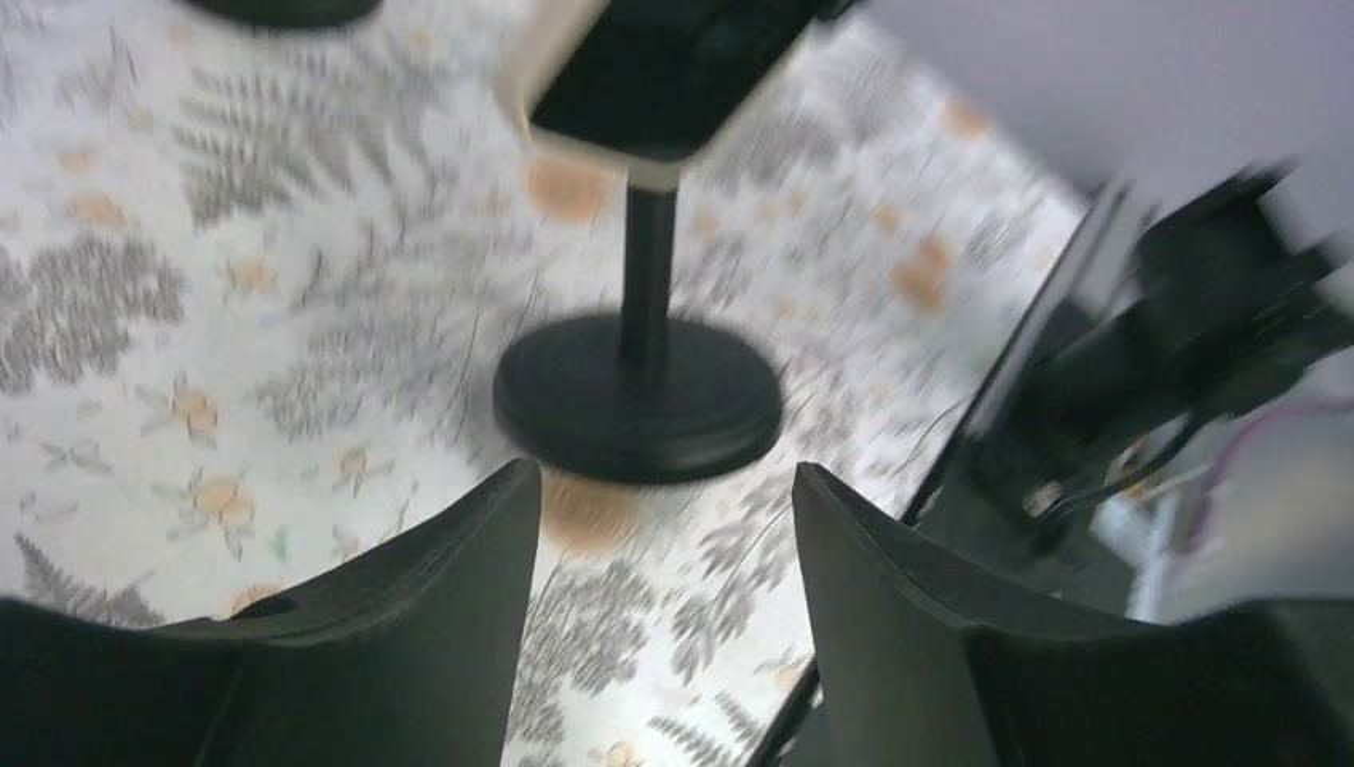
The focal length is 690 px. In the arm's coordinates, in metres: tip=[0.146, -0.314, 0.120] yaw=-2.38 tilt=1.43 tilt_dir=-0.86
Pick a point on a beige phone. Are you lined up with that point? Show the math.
Beige phone: at (543, 48)
Going straight down, the gripper lands at: (555, 609)
Offset right in the image ≈ -0.043 m
Offset up in the image ≈ 0.065 m
Image right, in the arm's axes = (cos(yaw), sin(yaw)) = (cos(-2.38), sin(-2.38)) = (-0.724, -0.690)
Image up, in the arm's axes = (-sin(yaw), cos(yaw)) = (0.690, -0.724)
Move = offset right × image right + offset up × image up = -0.043 × (-0.724, -0.690) + 0.065 × (0.690, -0.724) = (0.076, -0.017) m
Goal = tip + move = (0.146, -0.314) + (0.076, -0.017) = (0.222, -0.331) m
Distance to move = √(0.076² + (-0.017)²) = 0.078 m
Lined up (within 0.02 m)? 0.078 ≥ 0.02, so no
